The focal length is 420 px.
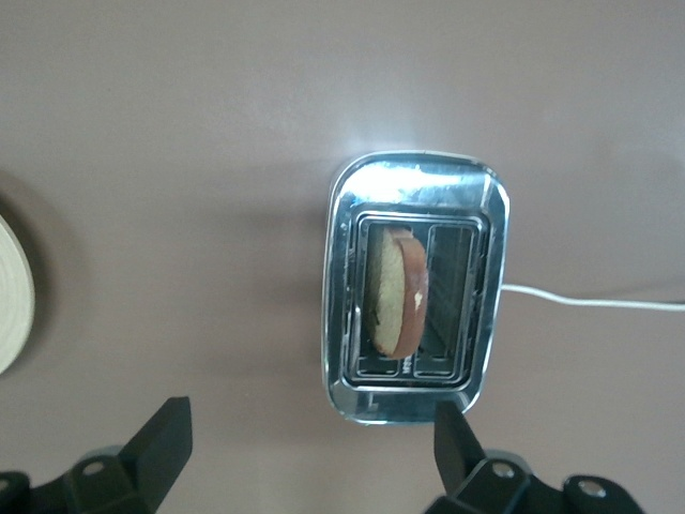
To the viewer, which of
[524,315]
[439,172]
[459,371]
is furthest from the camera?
[524,315]

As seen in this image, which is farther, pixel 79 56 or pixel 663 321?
pixel 663 321

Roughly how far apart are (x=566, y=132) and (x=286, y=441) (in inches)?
22.03

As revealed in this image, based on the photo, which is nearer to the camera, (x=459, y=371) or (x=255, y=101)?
(x=459, y=371)

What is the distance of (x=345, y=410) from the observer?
0.384 m

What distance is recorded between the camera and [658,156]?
0.526 m

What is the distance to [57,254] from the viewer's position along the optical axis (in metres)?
0.517

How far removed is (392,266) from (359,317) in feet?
0.203

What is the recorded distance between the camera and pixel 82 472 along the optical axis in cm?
10.5

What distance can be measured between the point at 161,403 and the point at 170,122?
37.3 centimetres

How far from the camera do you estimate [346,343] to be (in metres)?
0.370

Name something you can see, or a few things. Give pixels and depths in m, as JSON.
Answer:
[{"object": "toaster", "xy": [349, 215], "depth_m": 0.343}, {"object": "bread", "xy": [395, 291], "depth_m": 0.332}]

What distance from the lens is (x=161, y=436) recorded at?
124 millimetres

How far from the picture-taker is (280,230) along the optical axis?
0.524 meters

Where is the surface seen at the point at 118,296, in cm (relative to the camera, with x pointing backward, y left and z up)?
(-53.2, 29.4, -4.8)

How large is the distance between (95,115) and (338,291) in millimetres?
371

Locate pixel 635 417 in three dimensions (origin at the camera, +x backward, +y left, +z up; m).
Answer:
(-0.611, -0.432, -0.236)

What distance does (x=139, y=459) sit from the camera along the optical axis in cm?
11.3
